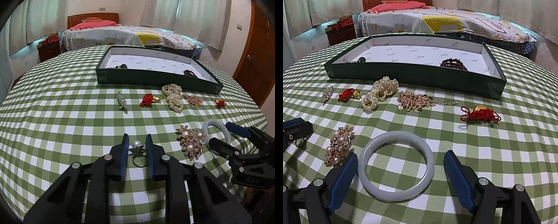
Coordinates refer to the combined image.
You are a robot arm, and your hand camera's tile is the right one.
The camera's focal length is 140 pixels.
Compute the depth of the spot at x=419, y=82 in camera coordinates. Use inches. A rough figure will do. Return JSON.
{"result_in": 8}
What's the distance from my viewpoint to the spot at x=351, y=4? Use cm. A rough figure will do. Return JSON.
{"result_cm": 160}
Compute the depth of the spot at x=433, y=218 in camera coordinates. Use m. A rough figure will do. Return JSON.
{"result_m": 0.08}
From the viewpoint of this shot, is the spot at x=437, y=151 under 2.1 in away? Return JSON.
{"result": false}
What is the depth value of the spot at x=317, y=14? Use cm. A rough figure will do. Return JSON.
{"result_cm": 135}
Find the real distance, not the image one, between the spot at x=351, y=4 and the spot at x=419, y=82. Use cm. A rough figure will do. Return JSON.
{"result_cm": 249}
